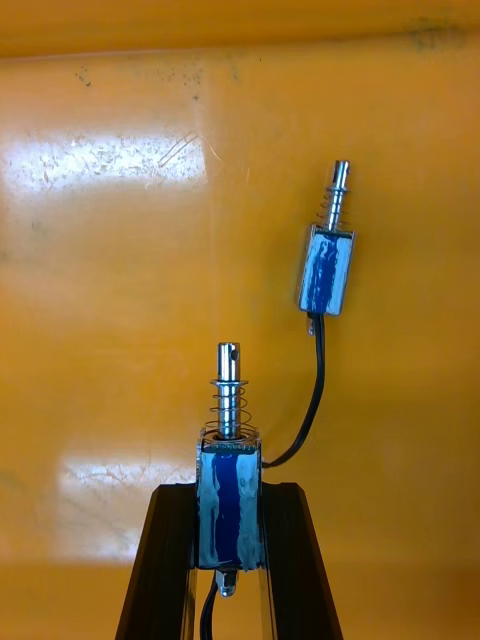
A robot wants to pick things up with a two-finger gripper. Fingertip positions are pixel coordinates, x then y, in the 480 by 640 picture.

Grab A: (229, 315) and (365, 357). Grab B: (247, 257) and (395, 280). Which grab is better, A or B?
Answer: B

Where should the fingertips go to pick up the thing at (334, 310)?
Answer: [[270, 258], [373, 274]]

